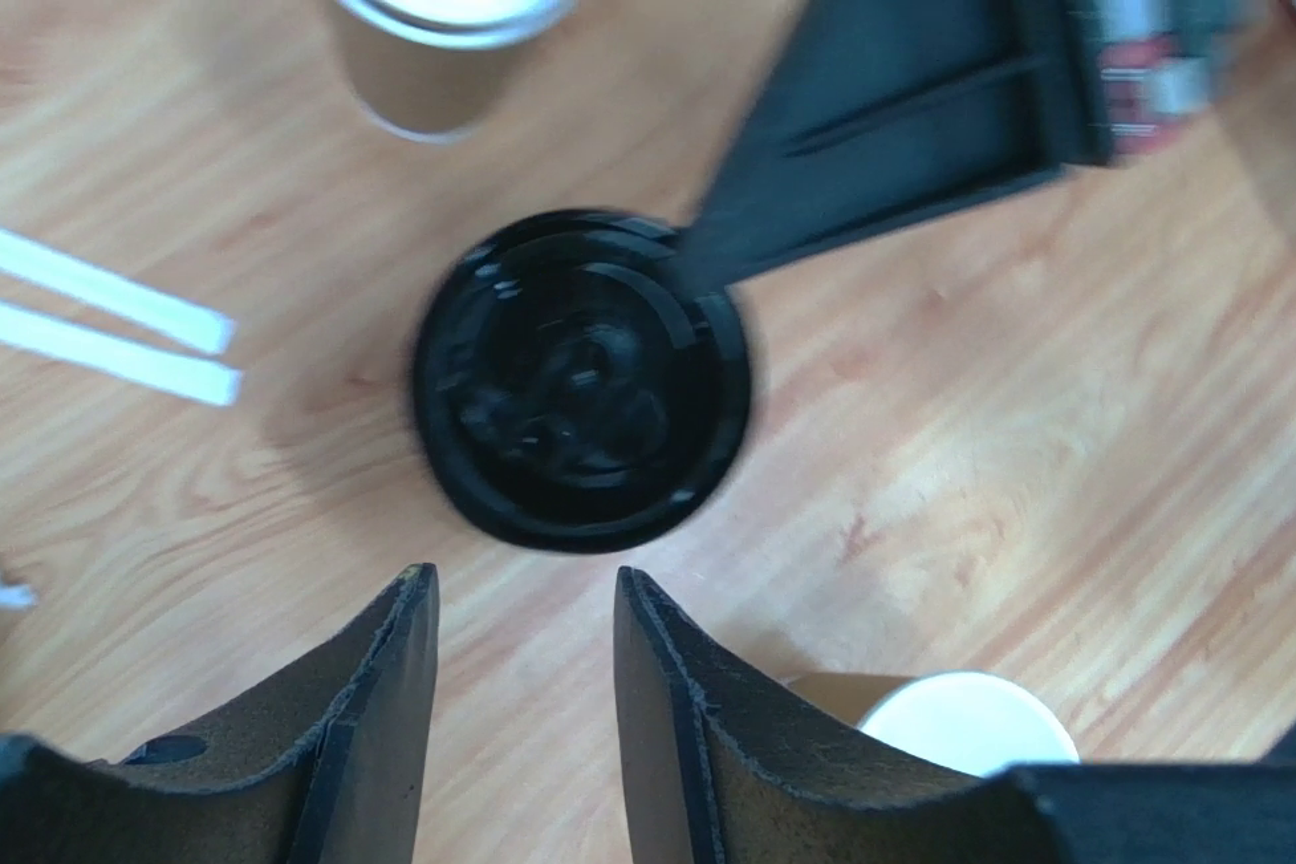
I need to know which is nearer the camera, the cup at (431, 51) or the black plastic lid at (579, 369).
I'd say the black plastic lid.
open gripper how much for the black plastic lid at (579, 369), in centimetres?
It measures about 8.4 cm.
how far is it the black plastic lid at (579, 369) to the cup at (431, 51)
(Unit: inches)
They're about 4.4 in apart.
